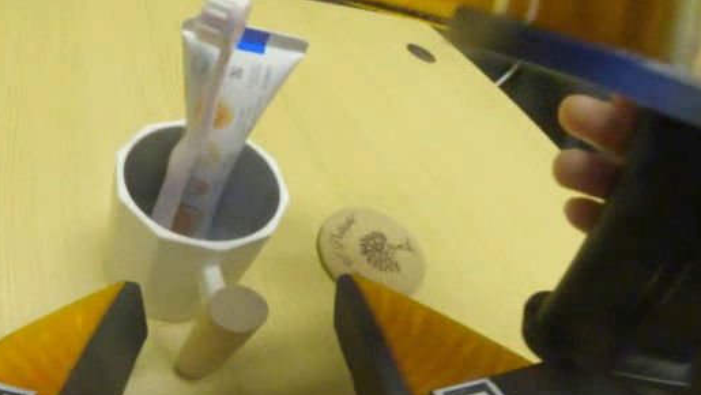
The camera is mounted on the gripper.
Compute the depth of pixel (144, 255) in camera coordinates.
approximately 192 millimeters

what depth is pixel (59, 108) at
approximately 300 millimeters

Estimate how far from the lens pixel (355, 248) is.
approximately 366 millimeters

